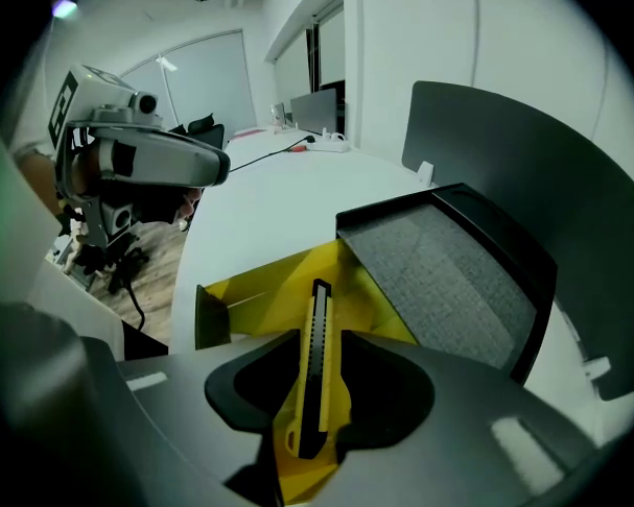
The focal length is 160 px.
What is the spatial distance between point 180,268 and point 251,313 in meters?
0.171

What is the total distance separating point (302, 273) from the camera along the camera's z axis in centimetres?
18.3

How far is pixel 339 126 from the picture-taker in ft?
2.114

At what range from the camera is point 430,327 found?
9.0 cm

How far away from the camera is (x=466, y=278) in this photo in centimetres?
11.0

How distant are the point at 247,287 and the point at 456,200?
0.939 feet

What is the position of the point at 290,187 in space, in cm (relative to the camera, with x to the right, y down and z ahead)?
(-6.3, -15.9, 36.0)

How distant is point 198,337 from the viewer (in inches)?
3.98

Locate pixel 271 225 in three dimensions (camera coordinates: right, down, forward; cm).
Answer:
(-8.0, -4.8, 26.7)

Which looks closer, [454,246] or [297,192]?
[454,246]

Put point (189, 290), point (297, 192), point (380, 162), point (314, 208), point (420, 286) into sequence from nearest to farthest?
1. point (420, 286)
2. point (189, 290)
3. point (314, 208)
4. point (297, 192)
5. point (380, 162)

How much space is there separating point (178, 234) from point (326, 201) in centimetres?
210.1

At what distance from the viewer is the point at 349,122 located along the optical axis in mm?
616

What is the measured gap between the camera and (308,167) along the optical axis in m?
0.442

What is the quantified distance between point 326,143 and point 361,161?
7.45 inches

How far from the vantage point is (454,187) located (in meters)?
0.187

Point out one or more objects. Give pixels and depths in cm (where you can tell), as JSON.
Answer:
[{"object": "grey-lined lid", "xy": [444, 273], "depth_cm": 11.6}, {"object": "yellow tray", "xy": [257, 288], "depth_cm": 17.1}, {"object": "utility knife", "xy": [317, 378]}]

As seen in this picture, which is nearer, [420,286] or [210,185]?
[210,185]
